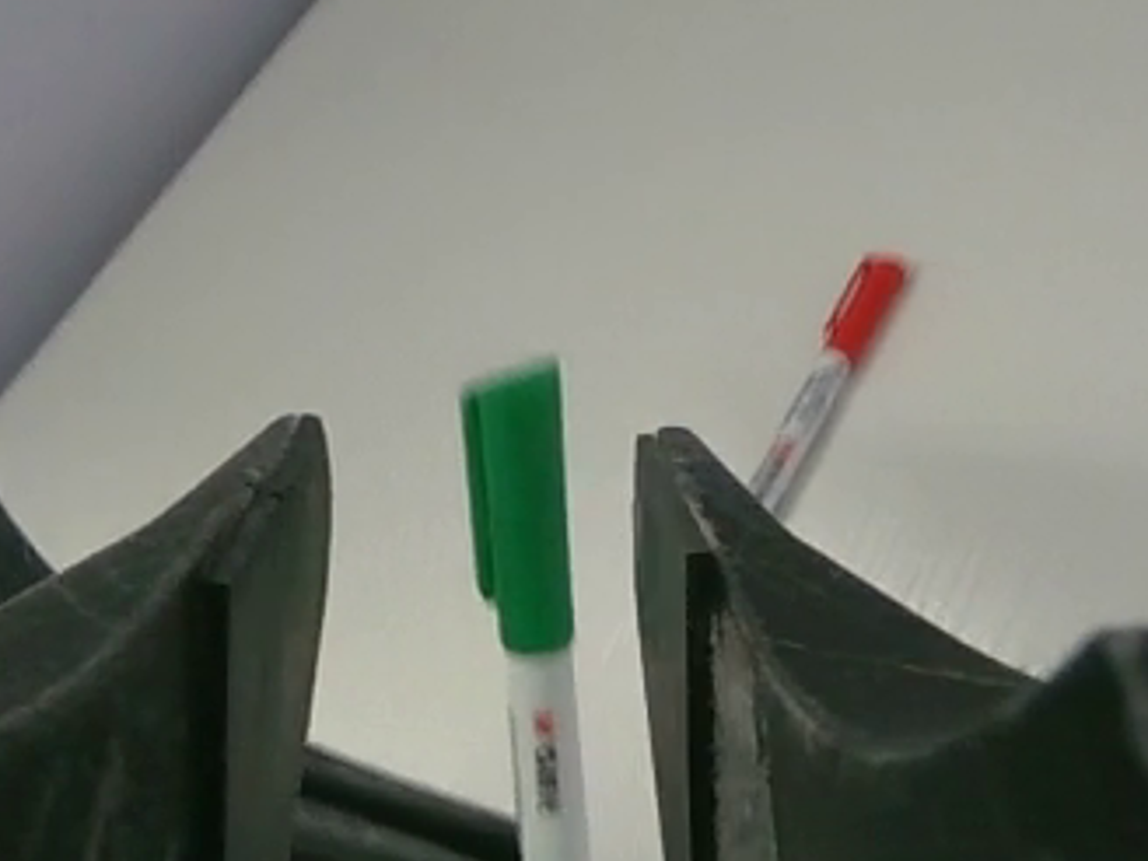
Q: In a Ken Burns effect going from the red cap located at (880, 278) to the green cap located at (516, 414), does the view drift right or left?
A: left
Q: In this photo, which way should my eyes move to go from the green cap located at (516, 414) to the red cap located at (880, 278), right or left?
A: right
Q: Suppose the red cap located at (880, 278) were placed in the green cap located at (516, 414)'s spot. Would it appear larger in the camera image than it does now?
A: yes
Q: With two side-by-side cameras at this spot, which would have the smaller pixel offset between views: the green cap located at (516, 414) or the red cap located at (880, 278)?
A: the red cap
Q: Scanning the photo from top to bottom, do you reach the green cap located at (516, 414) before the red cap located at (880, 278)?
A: no
